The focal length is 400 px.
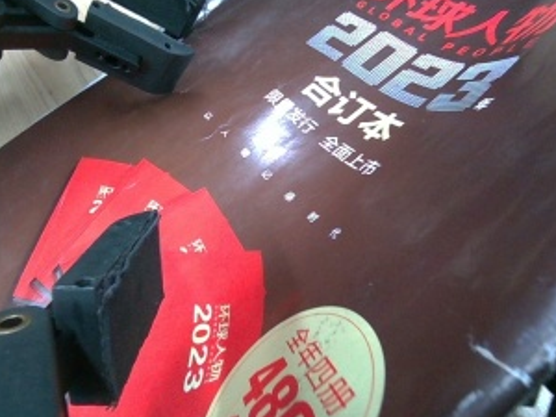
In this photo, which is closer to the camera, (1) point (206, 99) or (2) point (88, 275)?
(2) point (88, 275)

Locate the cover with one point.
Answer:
(419, 195)

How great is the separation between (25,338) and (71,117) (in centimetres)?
15.1

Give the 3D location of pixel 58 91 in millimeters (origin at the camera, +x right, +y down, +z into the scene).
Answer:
(-114, -61, 202)

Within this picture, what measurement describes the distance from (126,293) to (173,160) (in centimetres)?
8.5

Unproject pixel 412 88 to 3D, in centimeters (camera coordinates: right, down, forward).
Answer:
(4.5, -4.1, 13.9)

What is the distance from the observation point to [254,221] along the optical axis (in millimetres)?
129

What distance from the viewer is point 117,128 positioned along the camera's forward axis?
173 mm

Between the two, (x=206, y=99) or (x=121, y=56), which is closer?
(x=121, y=56)

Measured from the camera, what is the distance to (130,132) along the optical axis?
17.0 cm

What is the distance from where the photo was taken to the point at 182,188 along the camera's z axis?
0.481ft

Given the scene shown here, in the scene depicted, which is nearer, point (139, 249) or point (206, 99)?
point (139, 249)

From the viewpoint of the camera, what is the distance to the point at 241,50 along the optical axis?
0.174 metres

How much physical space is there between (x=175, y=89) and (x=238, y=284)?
9.8 centimetres

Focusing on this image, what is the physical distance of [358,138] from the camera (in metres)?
0.134

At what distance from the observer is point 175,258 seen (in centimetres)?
12.9

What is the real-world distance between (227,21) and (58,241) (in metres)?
0.124

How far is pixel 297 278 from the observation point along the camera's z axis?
3.76 inches
